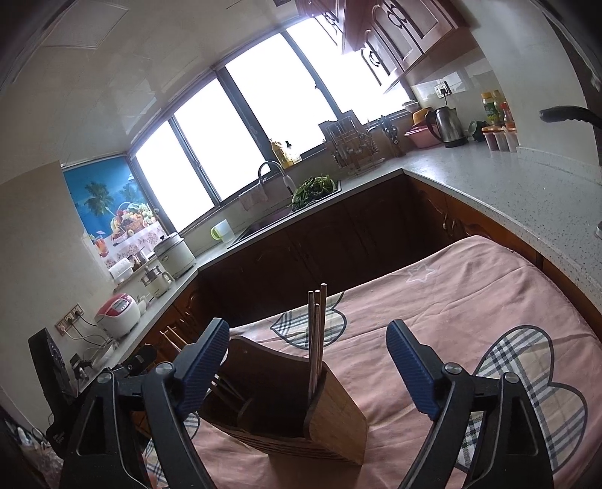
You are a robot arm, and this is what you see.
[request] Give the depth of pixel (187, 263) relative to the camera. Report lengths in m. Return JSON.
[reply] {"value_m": 1.594}
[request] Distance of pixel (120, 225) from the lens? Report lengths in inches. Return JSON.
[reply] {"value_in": 62.8}
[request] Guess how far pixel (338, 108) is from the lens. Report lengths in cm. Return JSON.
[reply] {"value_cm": 155.0}
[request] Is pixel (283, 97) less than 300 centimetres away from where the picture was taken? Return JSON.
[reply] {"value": true}
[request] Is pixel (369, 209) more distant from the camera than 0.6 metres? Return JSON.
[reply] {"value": true}
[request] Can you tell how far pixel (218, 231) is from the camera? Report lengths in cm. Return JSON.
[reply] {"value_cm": 166.4}
